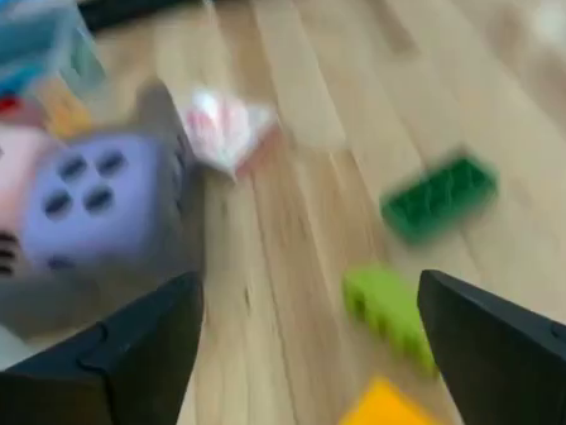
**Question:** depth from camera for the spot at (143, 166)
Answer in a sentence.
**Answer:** From where the picture was taken, the spot at (143, 166) is about 22.8 centimeters away.

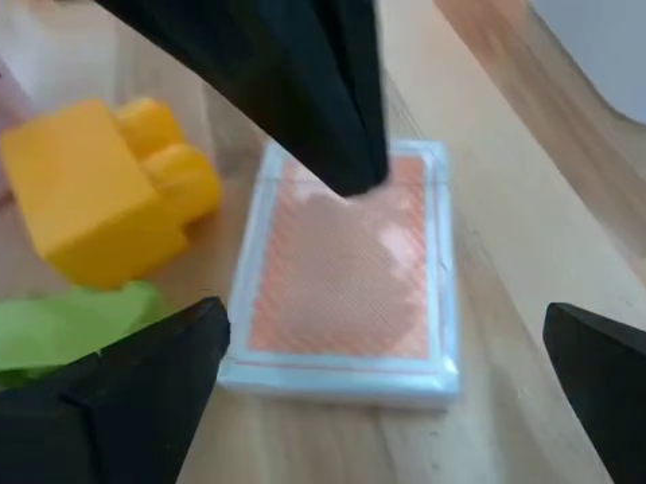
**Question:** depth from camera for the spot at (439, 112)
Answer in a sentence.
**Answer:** From where the picture was taken, the spot at (439, 112) is about 19.3 centimeters away.

